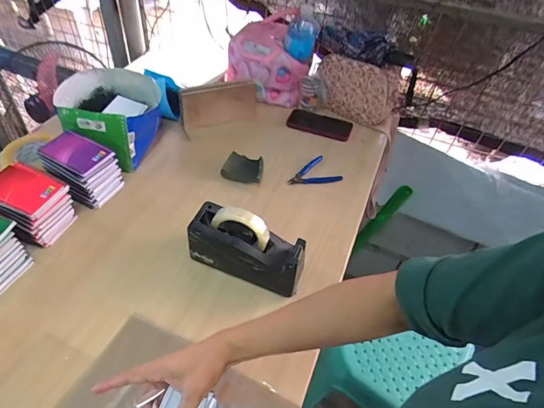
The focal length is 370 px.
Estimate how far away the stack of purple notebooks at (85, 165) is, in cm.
80.7
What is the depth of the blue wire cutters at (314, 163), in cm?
88.6
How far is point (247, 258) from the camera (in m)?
0.643
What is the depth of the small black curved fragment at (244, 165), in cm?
87.8
